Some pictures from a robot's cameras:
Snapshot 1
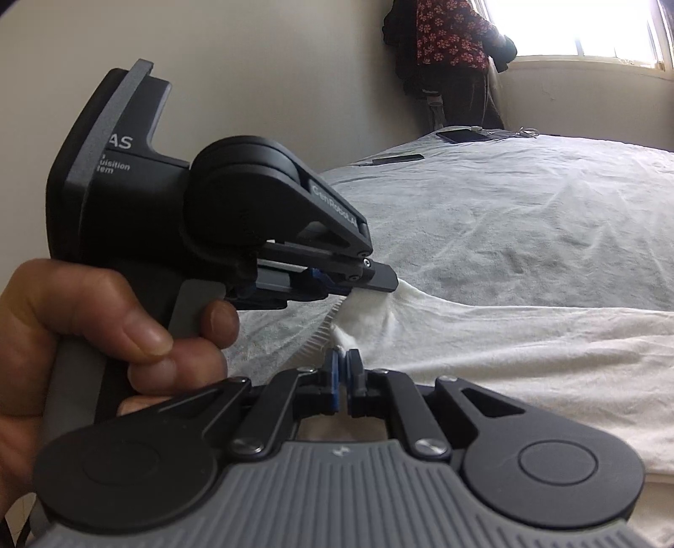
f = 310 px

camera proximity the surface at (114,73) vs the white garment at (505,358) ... the surface at (114,73)
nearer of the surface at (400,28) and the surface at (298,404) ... the surface at (298,404)
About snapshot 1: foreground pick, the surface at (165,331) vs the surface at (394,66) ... the surface at (165,331)
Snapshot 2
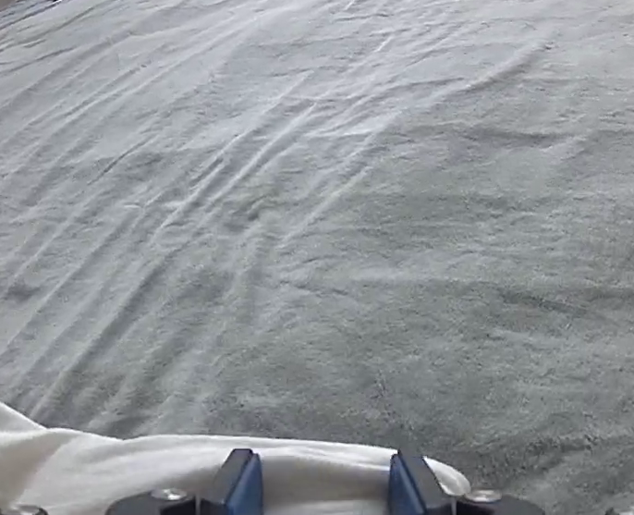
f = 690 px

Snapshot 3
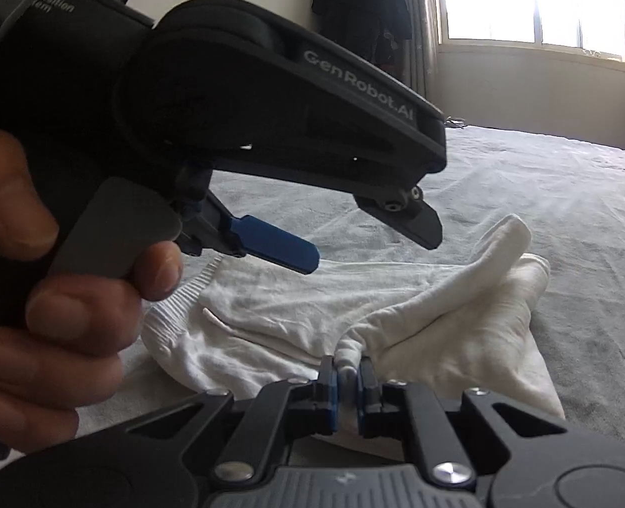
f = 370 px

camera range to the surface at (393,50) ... 2.096 meters
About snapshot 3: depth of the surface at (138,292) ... 0.101 meters
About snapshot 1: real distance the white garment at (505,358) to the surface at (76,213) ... 0.204 meters
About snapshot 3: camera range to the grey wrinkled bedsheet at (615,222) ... 0.357 meters
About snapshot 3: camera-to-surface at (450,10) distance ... 2.060 meters
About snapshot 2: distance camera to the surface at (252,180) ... 0.325 meters
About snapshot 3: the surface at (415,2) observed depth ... 1.929 meters
